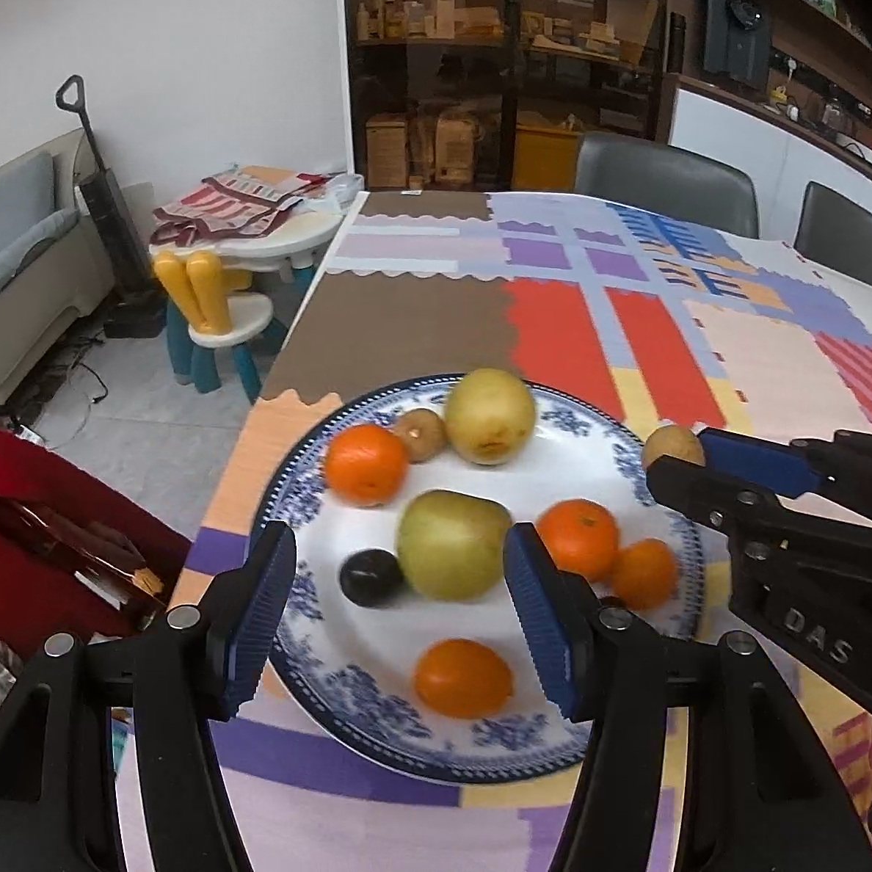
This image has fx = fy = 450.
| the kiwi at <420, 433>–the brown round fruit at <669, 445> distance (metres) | 0.12 |
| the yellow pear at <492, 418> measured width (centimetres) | 5 |
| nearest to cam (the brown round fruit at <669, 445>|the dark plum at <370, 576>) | brown round fruit |
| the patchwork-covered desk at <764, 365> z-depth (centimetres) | 30 |
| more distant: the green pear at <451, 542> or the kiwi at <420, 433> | kiwi |
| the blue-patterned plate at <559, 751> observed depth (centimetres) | 13 |
